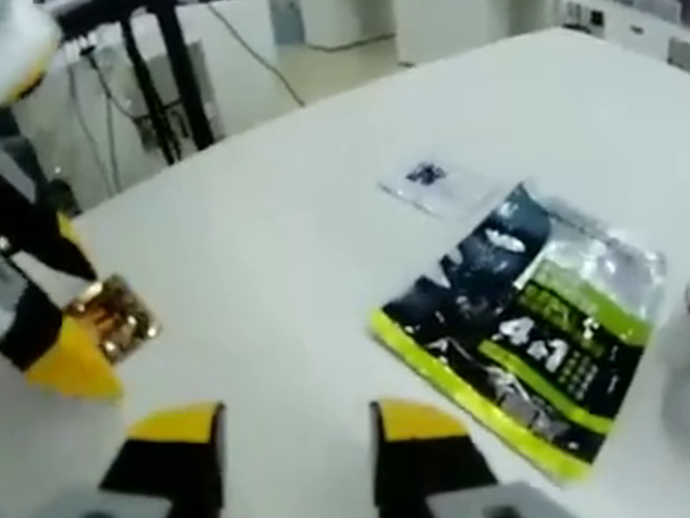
Please report the distance between the lens and pixel 485,2. I need it in metres. Leave out the unit. 1.91
What's the 3D distance pixel 485,2 to pixel 345,19? I need it in metres. Leave out the unit. 1.57
What's the distance to pixel 431,169 from the camera position? I need it in metres. Leave out the unit. 0.27
what depth is pixel 209,68 at
I need it in metres. Leave out the unit. 1.63
